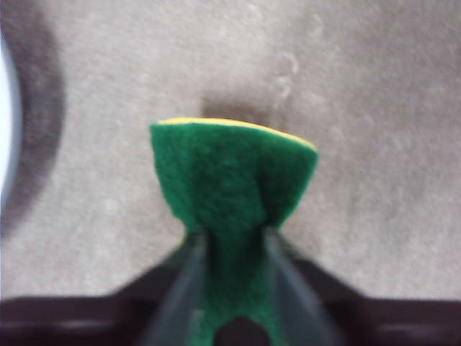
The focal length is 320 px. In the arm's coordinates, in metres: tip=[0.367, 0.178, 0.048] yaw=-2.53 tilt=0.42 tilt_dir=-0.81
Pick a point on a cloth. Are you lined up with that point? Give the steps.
Cloth: pixel (231, 174)
Going straight down, the gripper lands at: (235, 234)
Offset right in the image ≈ -0.002 m
Offset up in the image ≈ 0.026 m
Image right, in the arm's axes = (cos(yaw), sin(yaw)) = (cos(-2.53), sin(-2.53)) = (-0.819, -0.574)
Image up, in the arm's axes = (-sin(yaw), cos(yaw)) = (0.574, -0.819)
Move = offset right · image right + offset up · image up = -0.002 · (-0.819, -0.574) + 0.026 · (0.574, -0.819) = (0.017, -0.020) m
New position = tip + move = (0.367, 0.178) + (0.017, -0.020) = (0.384, 0.158) m
Distance to move = √(0.017² + (-0.020)²) = 0.026 m
Lined up (within 0.02 m)? 0.026 ≥ 0.02, so no
